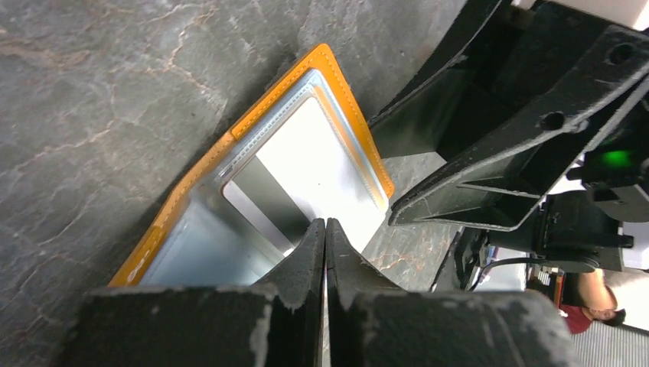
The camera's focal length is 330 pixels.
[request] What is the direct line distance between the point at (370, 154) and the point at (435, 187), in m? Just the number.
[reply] 0.042
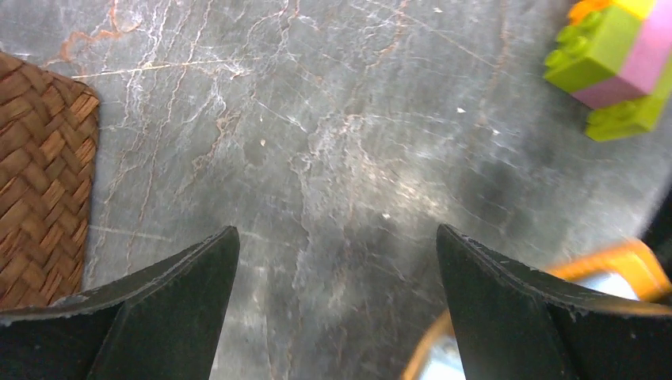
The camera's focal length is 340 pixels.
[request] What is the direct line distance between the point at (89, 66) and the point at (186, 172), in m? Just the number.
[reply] 0.071
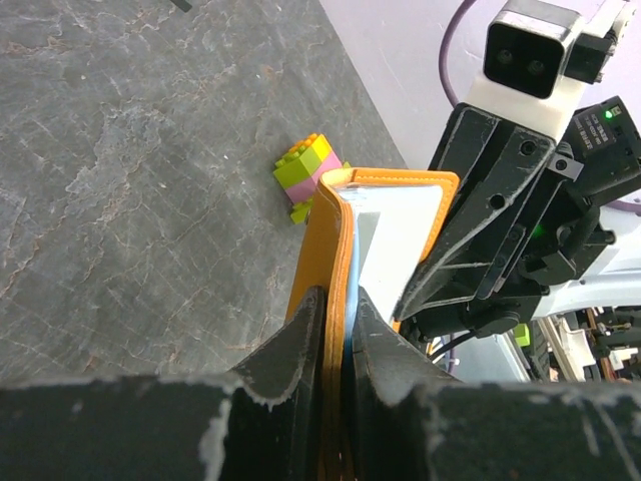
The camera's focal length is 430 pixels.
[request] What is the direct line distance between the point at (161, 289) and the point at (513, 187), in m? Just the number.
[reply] 0.204
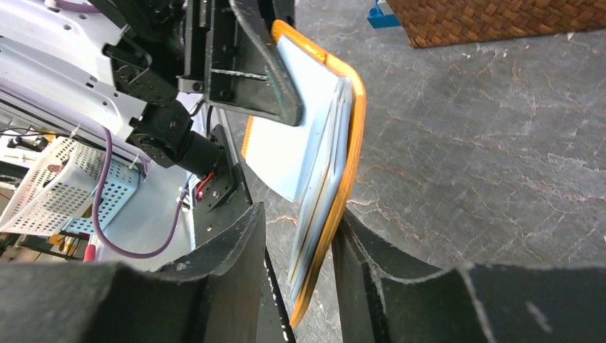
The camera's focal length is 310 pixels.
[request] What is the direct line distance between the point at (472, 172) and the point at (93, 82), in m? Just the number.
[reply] 0.437
